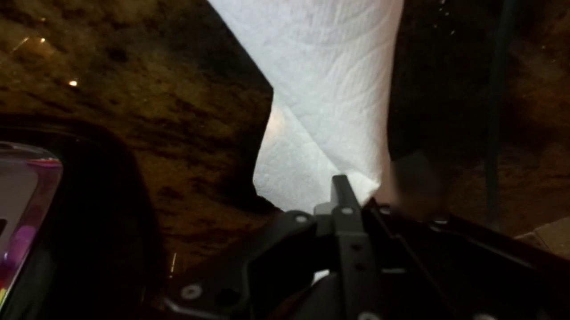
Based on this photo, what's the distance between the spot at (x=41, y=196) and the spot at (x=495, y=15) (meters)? About 0.333 m
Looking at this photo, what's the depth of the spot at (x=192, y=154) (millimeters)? About 296 mm
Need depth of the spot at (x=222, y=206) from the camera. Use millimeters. About 358 mm
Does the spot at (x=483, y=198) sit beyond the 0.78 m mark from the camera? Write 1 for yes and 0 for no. 0
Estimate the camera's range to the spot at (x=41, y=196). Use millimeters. About 198 mm
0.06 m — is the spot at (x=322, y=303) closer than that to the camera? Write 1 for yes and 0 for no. 0
